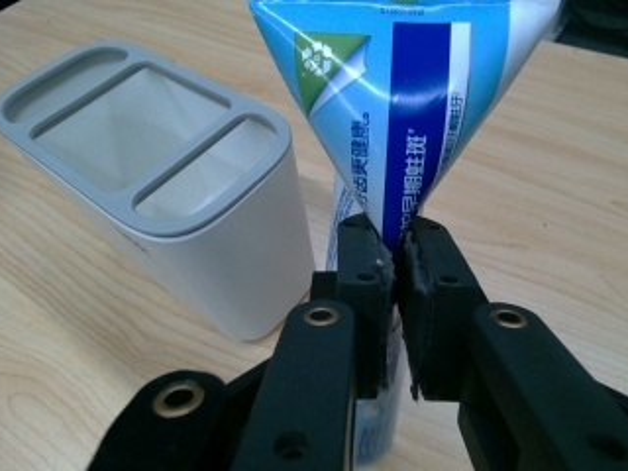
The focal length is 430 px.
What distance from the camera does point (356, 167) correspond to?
0.286 feet

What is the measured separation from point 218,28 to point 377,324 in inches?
17.80

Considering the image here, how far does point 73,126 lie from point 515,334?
221mm

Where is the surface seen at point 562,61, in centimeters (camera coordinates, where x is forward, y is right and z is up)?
(35.5, 21.9, 15.3)

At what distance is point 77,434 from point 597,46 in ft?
5.740

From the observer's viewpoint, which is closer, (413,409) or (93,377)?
(413,409)

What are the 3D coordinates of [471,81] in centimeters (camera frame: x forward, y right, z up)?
(8.0, 3.1, 3.0)

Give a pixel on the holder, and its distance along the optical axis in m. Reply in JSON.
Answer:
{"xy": [148, 187], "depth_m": 0.170}

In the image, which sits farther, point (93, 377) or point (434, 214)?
point (434, 214)

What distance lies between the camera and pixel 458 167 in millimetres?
302

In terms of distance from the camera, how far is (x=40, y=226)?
324mm

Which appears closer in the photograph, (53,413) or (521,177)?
(53,413)

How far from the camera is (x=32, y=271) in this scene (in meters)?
0.301

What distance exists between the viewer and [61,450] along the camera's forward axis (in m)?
0.231

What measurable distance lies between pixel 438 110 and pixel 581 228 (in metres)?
0.232

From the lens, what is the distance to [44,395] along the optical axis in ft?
0.818

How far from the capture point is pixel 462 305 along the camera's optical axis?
7.3 cm

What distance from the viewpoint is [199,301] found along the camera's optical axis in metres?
0.207
